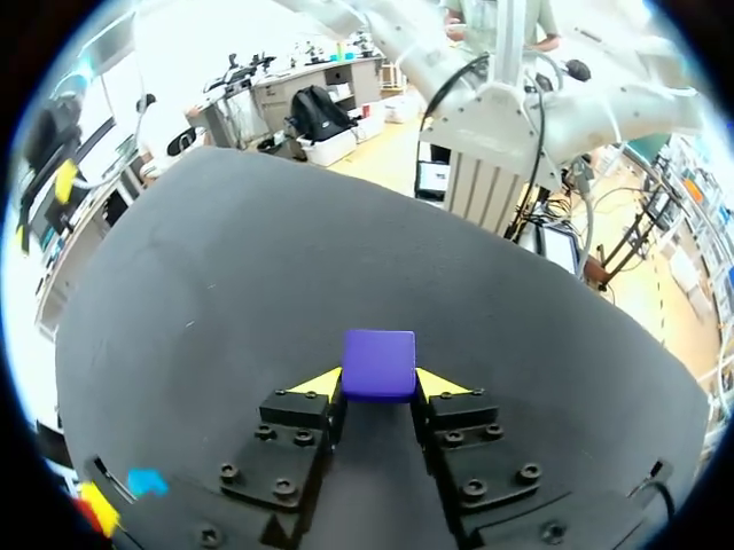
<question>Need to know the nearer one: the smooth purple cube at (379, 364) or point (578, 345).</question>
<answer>smooth purple cube at (379, 364)</answer>
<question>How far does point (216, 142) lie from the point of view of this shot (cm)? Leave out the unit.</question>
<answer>179.9</answer>
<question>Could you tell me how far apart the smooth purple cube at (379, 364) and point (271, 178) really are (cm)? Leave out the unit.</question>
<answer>26.0</answer>
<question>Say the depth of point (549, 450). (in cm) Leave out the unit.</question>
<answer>9.1</answer>
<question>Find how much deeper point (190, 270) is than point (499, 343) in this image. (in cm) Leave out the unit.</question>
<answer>5.0</answer>
